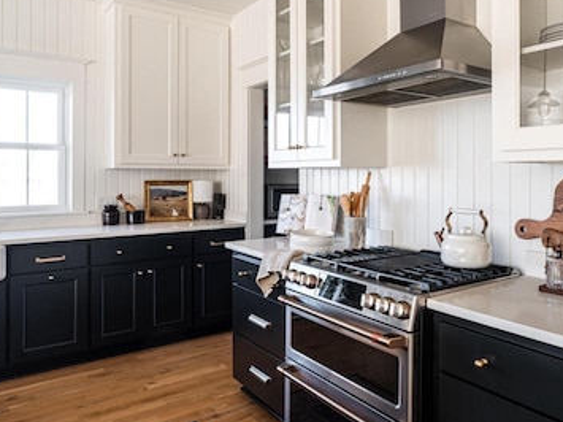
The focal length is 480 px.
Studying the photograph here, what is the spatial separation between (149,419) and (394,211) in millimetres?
1723

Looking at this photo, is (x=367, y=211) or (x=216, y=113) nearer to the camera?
(x=367, y=211)

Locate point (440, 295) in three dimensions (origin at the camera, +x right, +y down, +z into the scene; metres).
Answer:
(0.54, 0.28, 1.62)

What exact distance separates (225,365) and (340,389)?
1652 millimetres

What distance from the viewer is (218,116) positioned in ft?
13.6

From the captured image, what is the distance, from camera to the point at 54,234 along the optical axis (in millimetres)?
3507

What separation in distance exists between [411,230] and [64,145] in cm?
296

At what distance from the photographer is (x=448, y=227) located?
217 cm

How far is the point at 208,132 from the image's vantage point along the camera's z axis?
162 inches

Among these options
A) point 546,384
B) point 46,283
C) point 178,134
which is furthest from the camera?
point 178,134

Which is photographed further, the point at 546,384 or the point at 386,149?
the point at 386,149

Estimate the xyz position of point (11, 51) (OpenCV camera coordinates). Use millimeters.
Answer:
(-1966, -1181, 3621)

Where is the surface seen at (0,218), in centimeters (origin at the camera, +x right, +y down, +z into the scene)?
(-201, 4, 367)

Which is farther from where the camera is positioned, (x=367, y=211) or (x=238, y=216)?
(x=238, y=216)

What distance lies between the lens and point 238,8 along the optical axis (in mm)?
3923

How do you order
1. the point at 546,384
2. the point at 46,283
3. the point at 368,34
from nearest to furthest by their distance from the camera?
the point at 546,384
the point at 368,34
the point at 46,283

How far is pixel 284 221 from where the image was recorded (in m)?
3.24

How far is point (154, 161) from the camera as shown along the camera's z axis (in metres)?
3.91

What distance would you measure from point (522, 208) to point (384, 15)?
1.29m

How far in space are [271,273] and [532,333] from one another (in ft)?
4.25

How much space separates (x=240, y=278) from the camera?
277 centimetres

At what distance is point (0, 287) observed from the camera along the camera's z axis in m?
3.22

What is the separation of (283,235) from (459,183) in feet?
4.92
